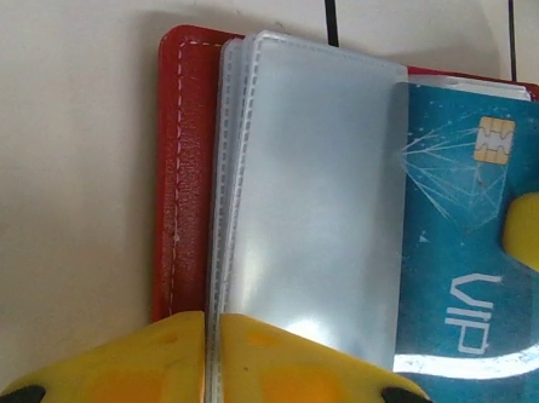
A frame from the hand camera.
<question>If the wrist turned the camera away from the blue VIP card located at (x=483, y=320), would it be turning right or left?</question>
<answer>left</answer>
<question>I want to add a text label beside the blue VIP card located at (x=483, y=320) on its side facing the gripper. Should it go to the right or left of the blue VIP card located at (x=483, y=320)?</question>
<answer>left</answer>
